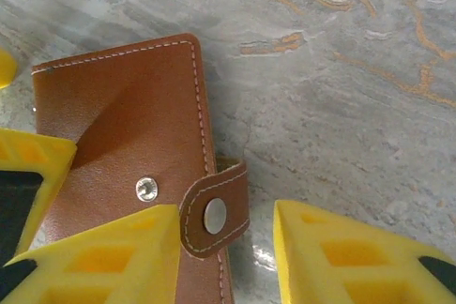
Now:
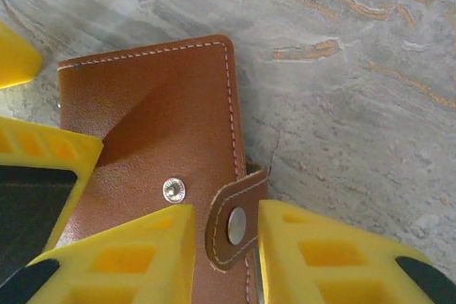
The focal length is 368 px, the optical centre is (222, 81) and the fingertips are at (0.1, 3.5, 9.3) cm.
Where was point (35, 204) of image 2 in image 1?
out of view
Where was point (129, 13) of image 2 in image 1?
[101, 16]
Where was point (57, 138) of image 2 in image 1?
[25, 141]
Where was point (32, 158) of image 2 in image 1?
out of view
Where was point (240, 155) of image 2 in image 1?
[210, 152]
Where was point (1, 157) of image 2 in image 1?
out of view
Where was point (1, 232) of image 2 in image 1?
out of view
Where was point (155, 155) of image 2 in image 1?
[127, 155]
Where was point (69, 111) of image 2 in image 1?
[44, 114]
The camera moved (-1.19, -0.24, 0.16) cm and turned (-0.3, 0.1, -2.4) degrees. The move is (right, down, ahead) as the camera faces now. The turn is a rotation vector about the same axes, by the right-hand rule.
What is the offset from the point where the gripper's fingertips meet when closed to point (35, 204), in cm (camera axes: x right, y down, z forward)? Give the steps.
Match in image 1: out of view, so can't triangulate
Depth by eye ≈ 9.5 cm
Right of the camera = (x − centre x) × depth / focal length = (35 − 222) × 9.5 / 368 = -4.8 cm
Down from the camera = (y − centre y) × depth / focal length = (204 − 81) × 9.5 / 368 = 3.2 cm
From the fingertips = (right, down, depth) − fingertips = (-4.8, 3.2, 9.5) − (0.1, 3.5, 9.3) = (-4.9, -0.3, 0.2) cm
Between the fingers? maybe
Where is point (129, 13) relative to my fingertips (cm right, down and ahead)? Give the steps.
Match in image 1: (101, 16)
Lens distortion: small
Without the rotation = (101, 16) rotated by (0.3, -0.1, 2.4) degrees = (103, 9)
Parallax in x = 103 − 129 = -26 px
Pixels from centre = 103 − 222 = -119 px
Depth = (focal length × move right − pixels from centre × move ahead) / parallax = (368 × (-1.19) − (-119) × 0.16) / (-26) = (-437.92 − (-19.04)) / (-26) = -418.88 / (-26) = 16.1 cm
Right of the camera = (x − centre x) × depth / focal length = (129 − 222) × 16.1 / 368 = -4.1 cm
Down from the camera = (y − centre y) × depth / focal length = (13 − 81) × 16.1 / 368 = -3.0 cm
From the fingertips = (right, down, depth) − fingertips = (-4.1, -3.0, 16.1) − (0.1, 3.5, 9.3) = (-4.2, -6.5, 6.8) cm
Between the fingers? no
